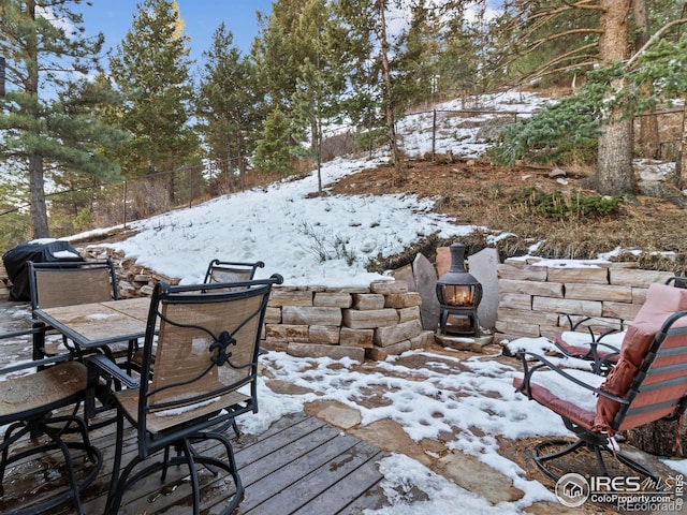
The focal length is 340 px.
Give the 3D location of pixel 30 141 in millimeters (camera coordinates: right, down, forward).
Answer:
(-6253, -2328, 6746)

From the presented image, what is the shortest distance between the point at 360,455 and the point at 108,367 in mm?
1236

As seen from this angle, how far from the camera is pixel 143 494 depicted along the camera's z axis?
145 centimetres

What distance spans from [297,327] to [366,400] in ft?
3.99

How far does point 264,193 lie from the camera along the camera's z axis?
8219 mm

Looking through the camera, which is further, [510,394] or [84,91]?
[84,91]

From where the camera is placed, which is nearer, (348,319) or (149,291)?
(348,319)

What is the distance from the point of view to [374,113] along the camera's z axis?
282 inches

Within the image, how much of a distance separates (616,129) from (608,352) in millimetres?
4100

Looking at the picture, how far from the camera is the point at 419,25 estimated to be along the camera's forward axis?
21.0ft

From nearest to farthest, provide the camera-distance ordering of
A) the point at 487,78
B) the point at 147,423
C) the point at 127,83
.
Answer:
the point at 147,423, the point at 487,78, the point at 127,83

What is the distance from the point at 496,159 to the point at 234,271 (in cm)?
402

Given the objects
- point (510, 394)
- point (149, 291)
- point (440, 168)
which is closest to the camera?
point (510, 394)

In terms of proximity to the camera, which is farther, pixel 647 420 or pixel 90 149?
pixel 90 149

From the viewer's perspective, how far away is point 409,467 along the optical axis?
1642mm

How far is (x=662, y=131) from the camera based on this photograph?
27.1ft

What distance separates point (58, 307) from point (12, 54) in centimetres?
905

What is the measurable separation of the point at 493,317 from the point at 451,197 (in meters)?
2.21

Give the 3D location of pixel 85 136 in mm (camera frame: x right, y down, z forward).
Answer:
(-5831, -2728, 7625)

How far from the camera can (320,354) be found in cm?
324

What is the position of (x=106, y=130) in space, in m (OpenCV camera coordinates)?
(-5.41, -2.91, 7.72)

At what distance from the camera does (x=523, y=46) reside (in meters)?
5.46

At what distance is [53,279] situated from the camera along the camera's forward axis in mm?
2336
